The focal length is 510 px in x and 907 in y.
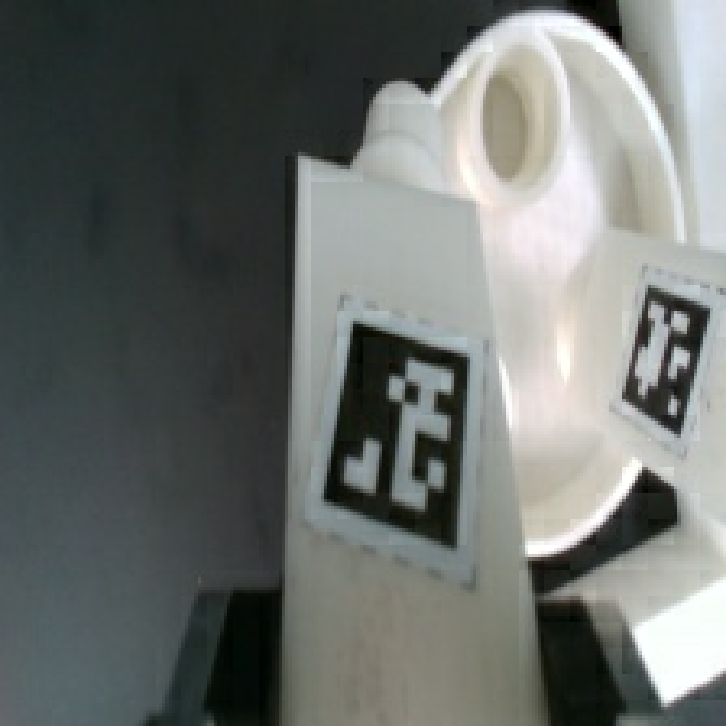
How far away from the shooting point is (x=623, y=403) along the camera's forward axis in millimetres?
151

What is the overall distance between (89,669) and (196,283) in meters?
0.094

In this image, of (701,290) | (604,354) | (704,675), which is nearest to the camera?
(701,290)

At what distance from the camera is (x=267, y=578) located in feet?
0.657

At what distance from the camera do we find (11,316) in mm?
189

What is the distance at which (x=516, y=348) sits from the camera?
0.193 metres

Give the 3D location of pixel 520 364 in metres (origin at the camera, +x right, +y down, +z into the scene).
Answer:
(0.057, 0.002, 0.193)

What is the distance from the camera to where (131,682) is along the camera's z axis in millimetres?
200

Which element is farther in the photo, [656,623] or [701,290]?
[656,623]

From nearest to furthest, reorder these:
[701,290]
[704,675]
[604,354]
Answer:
1. [701,290]
2. [604,354]
3. [704,675]

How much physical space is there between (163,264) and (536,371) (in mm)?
142

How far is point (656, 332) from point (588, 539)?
7.6 cm

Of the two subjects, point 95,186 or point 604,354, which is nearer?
point 604,354

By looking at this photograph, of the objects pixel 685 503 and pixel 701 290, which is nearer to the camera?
pixel 701 290

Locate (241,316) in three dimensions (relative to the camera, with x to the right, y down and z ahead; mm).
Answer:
(-48, -9, 194)

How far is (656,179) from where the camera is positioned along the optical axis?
176 mm

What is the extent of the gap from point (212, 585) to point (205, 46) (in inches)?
4.50

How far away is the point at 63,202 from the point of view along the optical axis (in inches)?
7.41

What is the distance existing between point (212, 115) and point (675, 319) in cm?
15.6

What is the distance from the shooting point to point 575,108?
185 mm

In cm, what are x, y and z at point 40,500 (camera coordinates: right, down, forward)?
(-12.4, 3.0, 19.4)

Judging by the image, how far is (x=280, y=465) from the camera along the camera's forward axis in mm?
198

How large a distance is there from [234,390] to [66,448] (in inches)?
2.51
